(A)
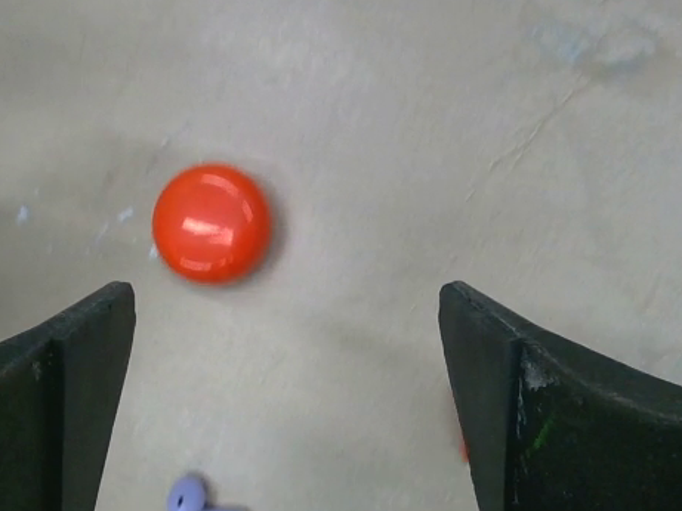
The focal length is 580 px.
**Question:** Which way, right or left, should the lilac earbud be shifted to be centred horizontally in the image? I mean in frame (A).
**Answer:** right

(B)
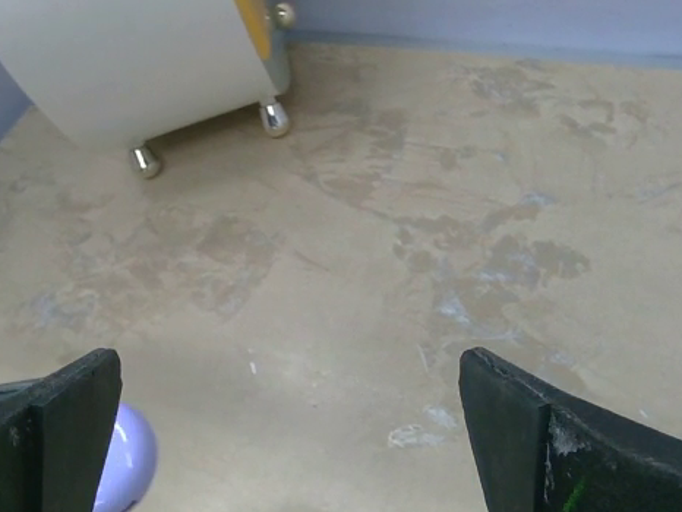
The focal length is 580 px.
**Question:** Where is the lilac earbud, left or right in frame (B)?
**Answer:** left

